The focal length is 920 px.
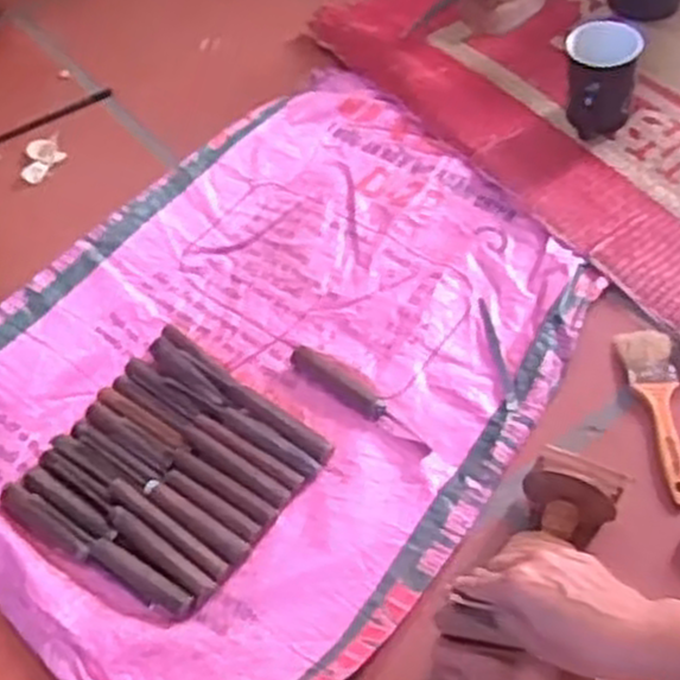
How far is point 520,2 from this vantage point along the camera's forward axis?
1198 mm

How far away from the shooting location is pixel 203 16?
123.8 centimetres

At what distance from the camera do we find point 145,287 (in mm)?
941

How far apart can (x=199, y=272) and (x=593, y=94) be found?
1.533 ft

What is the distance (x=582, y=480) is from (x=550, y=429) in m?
0.103

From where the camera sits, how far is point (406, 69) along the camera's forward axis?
1141 mm

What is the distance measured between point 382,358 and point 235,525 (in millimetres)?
214

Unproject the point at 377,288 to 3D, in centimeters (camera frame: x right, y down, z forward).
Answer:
(3.9, -5.2, 93.9)

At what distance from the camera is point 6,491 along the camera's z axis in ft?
2.692

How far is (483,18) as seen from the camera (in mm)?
1185

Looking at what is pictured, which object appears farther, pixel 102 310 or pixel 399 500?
pixel 102 310

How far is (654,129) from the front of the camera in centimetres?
104.2

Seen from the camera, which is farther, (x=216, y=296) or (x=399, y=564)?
(x=216, y=296)

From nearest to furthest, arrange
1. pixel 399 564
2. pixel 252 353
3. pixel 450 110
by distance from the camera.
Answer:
1. pixel 399 564
2. pixel 252 353
3. pixel 450 110

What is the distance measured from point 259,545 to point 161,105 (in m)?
0.624

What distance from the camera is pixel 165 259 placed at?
3.159ft

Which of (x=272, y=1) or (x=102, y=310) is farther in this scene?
(x=272, y=1)

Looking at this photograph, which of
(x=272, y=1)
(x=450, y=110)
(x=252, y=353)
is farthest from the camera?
(x=272, y=1)

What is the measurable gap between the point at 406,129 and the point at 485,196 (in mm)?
141

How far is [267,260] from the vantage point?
97.9 cm

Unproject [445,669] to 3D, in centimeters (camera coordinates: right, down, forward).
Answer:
(7.7, 23.8, 66.4)

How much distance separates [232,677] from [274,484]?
0.166 m

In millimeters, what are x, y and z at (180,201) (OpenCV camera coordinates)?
(-170, -149, 990)
